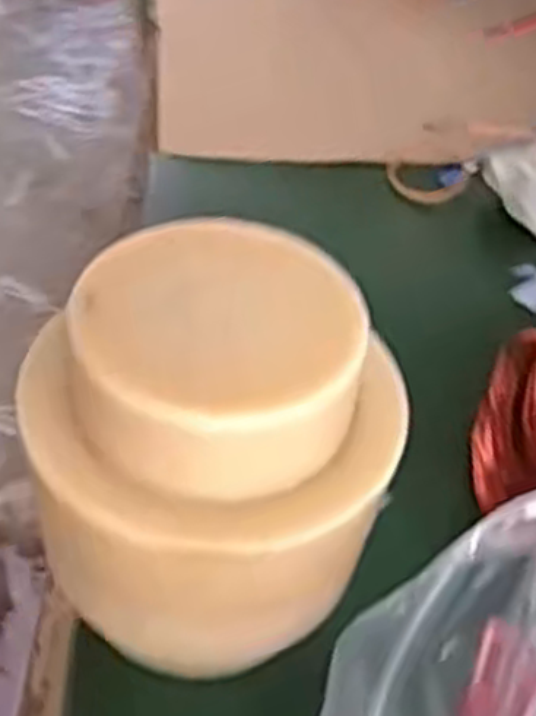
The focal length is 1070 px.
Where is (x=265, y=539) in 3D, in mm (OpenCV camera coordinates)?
(-1, 48, 285)

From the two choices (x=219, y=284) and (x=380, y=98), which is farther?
(x=380, y=98)

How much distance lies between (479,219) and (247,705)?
0.316 meters

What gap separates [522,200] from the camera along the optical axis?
55.2 cm

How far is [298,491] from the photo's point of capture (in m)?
0.298

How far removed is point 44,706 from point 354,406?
0.477 feet

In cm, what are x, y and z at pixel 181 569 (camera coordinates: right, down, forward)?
(-2.4, 5.7, 29.2)

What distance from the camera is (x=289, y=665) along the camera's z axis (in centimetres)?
36.1

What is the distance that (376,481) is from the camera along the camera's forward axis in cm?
29.9

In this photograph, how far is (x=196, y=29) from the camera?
853 millimetres

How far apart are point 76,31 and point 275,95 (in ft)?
5.419

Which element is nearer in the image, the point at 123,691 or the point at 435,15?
the point at 123,691

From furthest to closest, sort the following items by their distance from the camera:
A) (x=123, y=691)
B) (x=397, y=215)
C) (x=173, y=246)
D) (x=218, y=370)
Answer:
(x=397, y=215) > (x=123, y=691) > (x=173, y=246) > (x=218, y=370)

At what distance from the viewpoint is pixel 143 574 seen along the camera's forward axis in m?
0.297

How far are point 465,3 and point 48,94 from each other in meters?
1.597

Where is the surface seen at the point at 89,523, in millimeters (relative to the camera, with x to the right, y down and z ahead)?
(-49, 45, 289)

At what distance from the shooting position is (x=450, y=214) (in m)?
0.586

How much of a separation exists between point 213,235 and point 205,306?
3.0 cm

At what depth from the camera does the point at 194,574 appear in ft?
0.963

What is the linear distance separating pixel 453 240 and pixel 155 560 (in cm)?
34.5

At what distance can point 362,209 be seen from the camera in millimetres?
598

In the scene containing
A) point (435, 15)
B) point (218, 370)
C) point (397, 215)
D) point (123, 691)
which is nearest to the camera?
point (218, 370)

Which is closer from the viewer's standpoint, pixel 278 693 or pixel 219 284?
pixel 219 284
